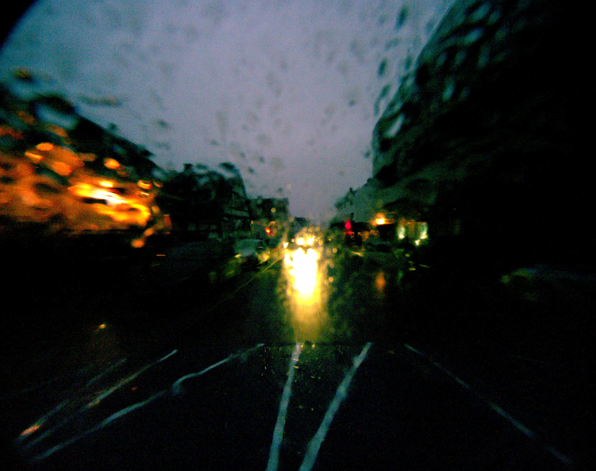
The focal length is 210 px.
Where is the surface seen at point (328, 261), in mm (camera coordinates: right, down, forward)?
(1983, 1598, 13962)

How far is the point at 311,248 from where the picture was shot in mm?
30398

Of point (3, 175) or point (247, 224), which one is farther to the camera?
point (247, 224)

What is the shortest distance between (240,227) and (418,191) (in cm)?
1752

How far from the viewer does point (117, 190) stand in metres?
9.72

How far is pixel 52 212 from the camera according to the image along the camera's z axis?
7614 mm

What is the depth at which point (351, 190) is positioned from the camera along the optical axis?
53.1 m

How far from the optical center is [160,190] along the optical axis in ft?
37.1

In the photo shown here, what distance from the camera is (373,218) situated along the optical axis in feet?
128

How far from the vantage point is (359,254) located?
18.7 metres

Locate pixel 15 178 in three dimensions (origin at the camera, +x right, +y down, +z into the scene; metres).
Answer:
(-8.97, -1.87, 6.62)

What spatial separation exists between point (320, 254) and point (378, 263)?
784 cm

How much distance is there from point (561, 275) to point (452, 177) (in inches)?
246

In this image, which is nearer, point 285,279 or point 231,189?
point 285,279

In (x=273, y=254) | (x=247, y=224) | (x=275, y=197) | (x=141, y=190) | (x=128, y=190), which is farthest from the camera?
(x=275, y=197)

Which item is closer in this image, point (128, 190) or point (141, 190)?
point (128, 190)

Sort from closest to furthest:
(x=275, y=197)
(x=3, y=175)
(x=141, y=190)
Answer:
(x=3, y=175) → (x=141, y=190) → (x=275, y=197)

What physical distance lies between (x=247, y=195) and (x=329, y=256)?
41.3 ft

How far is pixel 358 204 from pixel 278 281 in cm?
3441

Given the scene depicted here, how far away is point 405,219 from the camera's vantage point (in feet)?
55.2

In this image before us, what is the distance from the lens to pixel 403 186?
43.5 ft

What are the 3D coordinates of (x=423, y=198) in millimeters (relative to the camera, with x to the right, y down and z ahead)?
(6674, -2111, 11209)

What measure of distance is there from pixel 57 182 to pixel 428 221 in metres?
17.9
